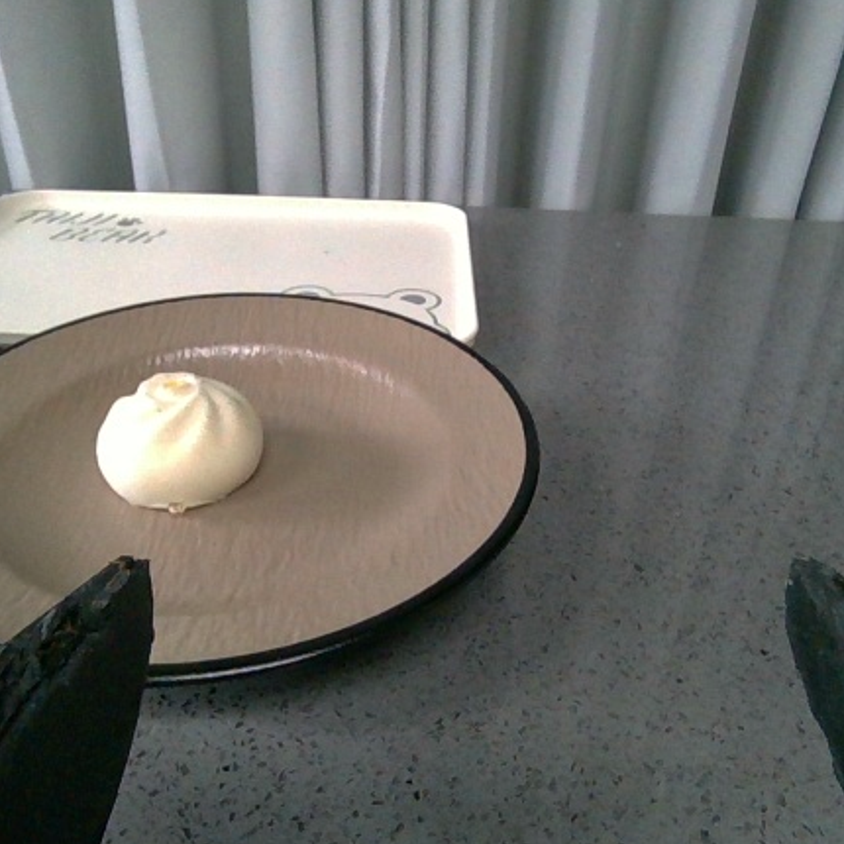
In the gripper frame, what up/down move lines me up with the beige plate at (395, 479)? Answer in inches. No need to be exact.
Down 4 inches.
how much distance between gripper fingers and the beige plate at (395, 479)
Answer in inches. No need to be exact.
Approx. 7 inches.
